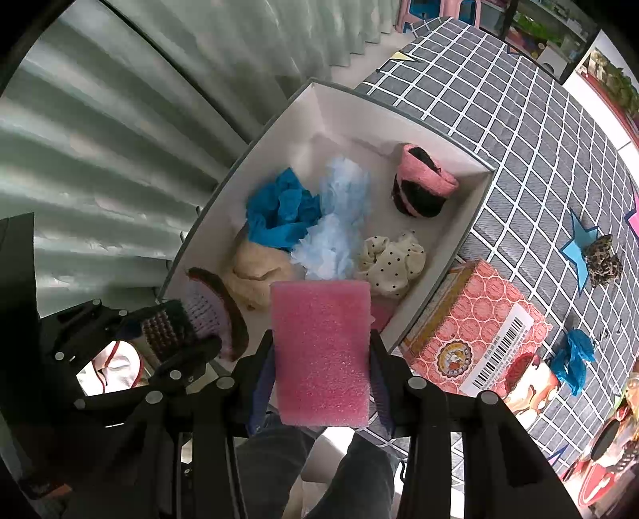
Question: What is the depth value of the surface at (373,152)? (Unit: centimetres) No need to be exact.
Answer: Its depth is about 28 centimetres.

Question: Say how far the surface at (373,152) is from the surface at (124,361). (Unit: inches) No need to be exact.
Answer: About 28 inches, straight-line.

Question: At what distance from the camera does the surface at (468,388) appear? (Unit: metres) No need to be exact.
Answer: Close to 0.12 metres.

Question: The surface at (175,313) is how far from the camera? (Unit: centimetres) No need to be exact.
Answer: The surface at (175,313) sits about 15 centimetres away.

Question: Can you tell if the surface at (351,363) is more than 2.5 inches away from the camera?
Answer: yes

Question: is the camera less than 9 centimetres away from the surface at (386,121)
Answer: no

